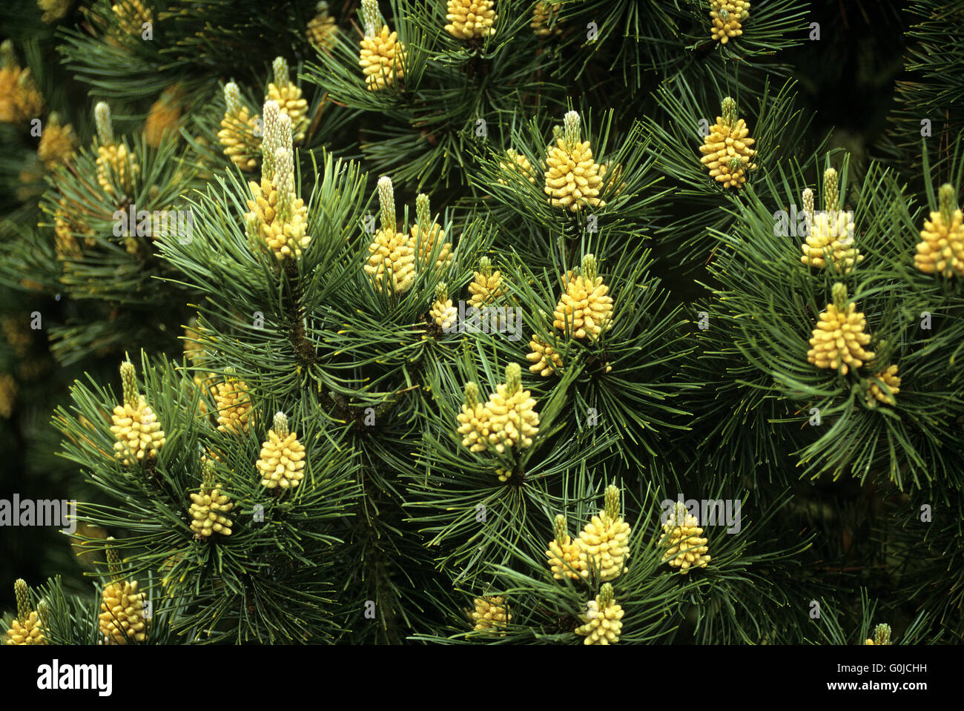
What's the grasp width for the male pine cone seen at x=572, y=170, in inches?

approx. 1 inch

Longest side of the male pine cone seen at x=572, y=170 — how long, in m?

approx. 0.05 metres

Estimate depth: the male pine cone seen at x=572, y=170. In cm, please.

approx. 54 centimetres

